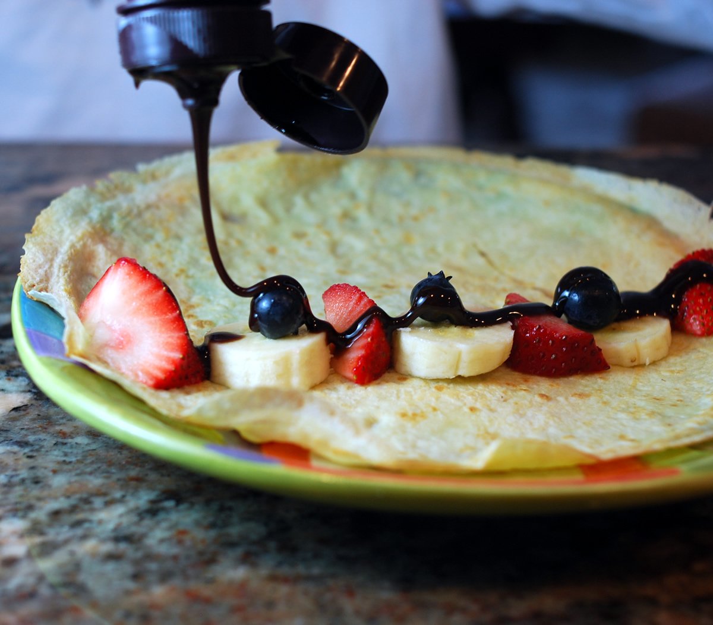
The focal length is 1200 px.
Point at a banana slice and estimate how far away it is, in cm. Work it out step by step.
Location: (450, 349)
Opposite edges: (393, 353), (511, 346)
Span in the image = √((511 − 393)² + (353 − 346)²) = 118 px
True span ≈ 2.9 cm
Depth = focal length × true span ÷ span in the image = 1200 × 2.9 ÷ 118 = 29.5 cm
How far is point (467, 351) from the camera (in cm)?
28.7
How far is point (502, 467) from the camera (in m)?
0.242
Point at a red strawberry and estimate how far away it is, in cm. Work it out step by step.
Location: (140, 328)
Opposite edges: (100, 278), (185, 385)
Span in the image = √((185 − 100)² + (385 − 278)²) = 137 px
True span ≈ 3.2 cm
Depth = focal length × true span ÷ span in the image = 1200 × 3.2 ÷ 137 = 28.0 cm
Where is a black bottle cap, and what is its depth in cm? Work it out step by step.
Location: (318, 89)
Opposite edges: (245, 68), (375, 120)
Span in the image = √((375 − 245)² + (120 − 68)²) = 140 px
True span ≈ 3.4 cm
Depth = focal length × true span ÷ span in the image = 1200 × 3.4 ÷ 140 = 29.1 cm
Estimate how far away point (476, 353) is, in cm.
28.7
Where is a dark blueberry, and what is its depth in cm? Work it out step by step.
Location: (587, 299)
Opposite edges: (557, 285), (619, 312)
Span in the image = √((619 − 557)² + (312 − 285)²) = 68 px
True span ≈ 1.7 cm
Depth = focal length × true span ÷ span in the image = 1200 × 1.7 ÷ 68 = 30.0 cm
